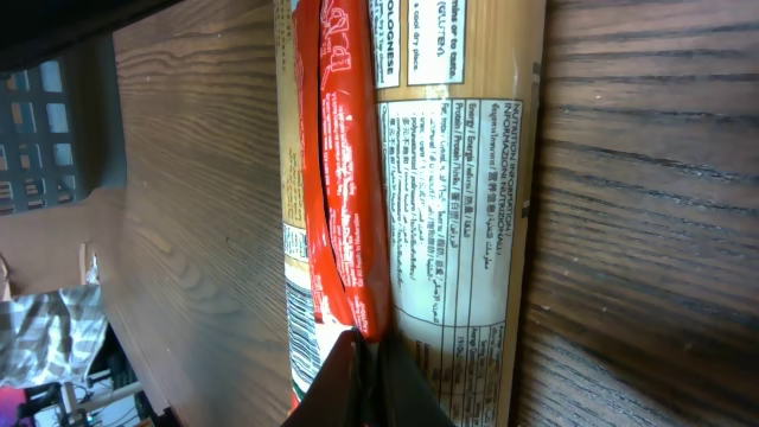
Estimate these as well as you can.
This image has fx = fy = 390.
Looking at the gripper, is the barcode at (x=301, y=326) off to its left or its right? Left.
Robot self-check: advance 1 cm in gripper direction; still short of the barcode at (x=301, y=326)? Yes.
